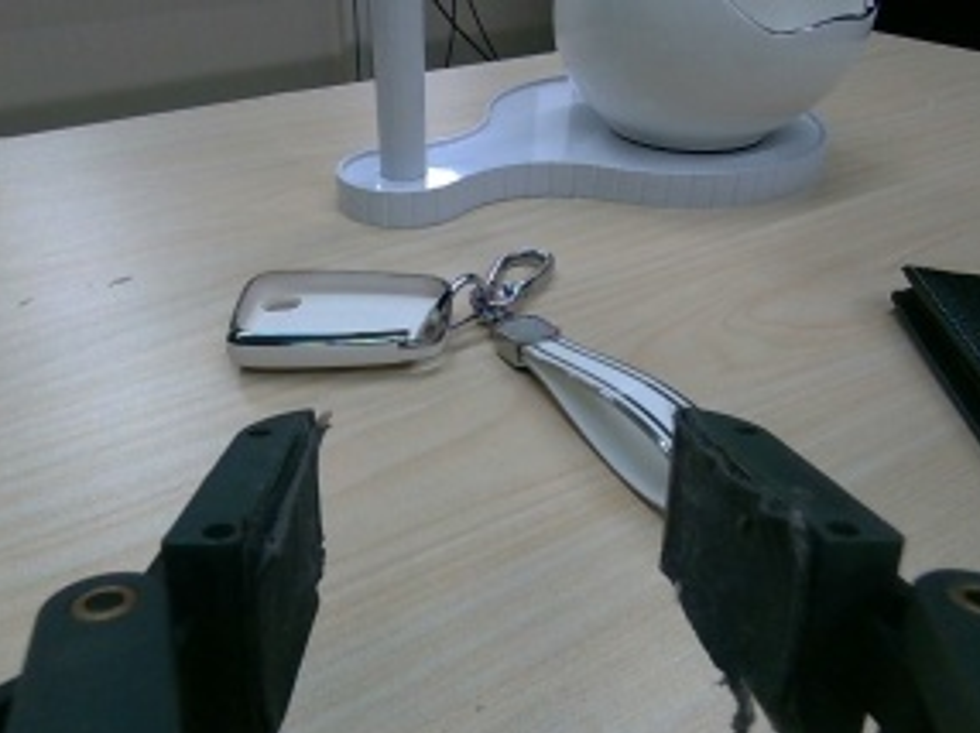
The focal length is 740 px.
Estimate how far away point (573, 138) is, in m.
0.344
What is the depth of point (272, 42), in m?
1.441
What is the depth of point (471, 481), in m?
0.188
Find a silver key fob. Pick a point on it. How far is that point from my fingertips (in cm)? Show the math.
Where the fingertips would meet: pixel (502, 453), depth ≈ 11.2 cm
Silver key fob: pixel (316, 316), depth ≈ 22.7 cm
Ahead = object depth - fingertip depth = 22.7 - 11.2 = 11.5 cm
Right of the fingertips ≈ -4.6 cm
Down from the fingertips ≈ -3.5 cm
Distance = √(ahead² + right² + down²) = √(11.5² + (-4.6)² + (-3.5)²) = 12.9 cm
